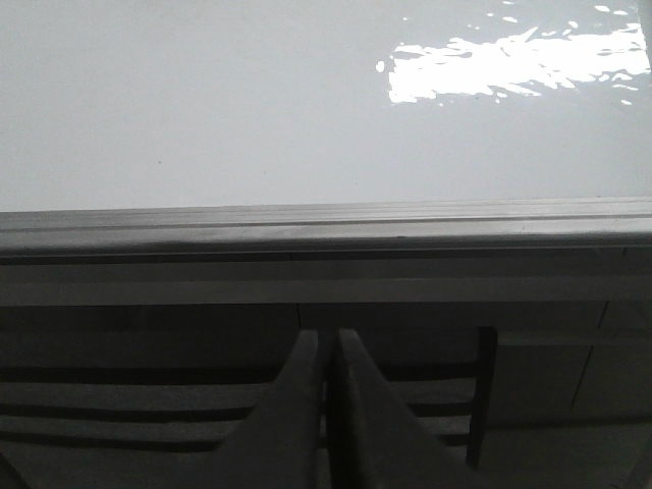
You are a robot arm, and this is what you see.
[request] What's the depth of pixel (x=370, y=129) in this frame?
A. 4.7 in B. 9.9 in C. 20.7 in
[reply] B
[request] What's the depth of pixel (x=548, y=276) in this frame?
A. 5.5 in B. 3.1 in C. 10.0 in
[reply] C
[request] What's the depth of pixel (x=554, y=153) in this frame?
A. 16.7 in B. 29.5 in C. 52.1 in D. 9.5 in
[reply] D
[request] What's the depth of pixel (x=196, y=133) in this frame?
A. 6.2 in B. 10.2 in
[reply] B
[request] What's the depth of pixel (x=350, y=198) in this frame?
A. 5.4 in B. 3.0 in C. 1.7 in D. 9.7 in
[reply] D
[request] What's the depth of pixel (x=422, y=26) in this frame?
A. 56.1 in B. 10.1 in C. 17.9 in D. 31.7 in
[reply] B
